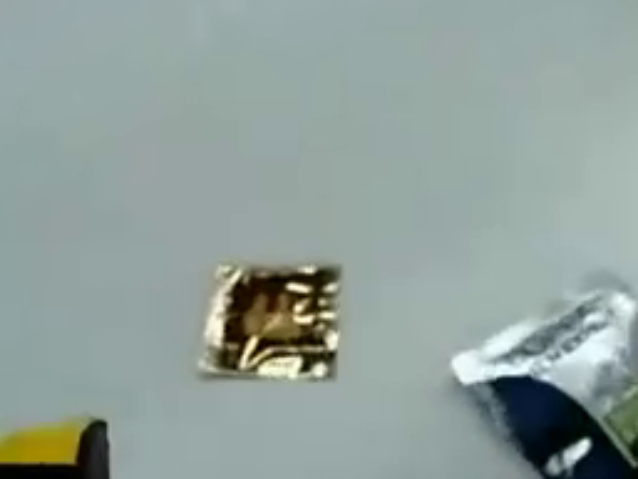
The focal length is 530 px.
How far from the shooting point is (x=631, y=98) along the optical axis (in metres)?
0.352

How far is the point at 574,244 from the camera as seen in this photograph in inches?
10.44

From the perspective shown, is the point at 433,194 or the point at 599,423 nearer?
the point at 599,423

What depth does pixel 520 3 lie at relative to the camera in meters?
0.458

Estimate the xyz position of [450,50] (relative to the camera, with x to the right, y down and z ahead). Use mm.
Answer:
(105, -153, 398)

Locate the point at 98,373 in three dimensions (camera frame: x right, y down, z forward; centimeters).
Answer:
(-10.8, 6.6, 23.5)

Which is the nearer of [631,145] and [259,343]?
[259,343]

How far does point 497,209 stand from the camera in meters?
0.286

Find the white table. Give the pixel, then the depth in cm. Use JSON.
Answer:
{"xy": [289, 85], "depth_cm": 37.5}

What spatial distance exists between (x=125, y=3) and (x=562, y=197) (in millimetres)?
473

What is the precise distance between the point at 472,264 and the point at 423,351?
0.188 ft

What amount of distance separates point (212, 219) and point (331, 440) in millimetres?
142

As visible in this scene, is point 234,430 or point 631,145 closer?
point 234,430

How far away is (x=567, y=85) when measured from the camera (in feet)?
1.189

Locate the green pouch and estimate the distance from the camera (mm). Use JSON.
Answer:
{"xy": [599, 420], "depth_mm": 197}

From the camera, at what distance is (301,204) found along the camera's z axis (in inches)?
11.69

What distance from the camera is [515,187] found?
29.6 centimetres

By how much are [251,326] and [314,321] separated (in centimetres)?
3.0

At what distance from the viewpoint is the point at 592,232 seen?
270mm
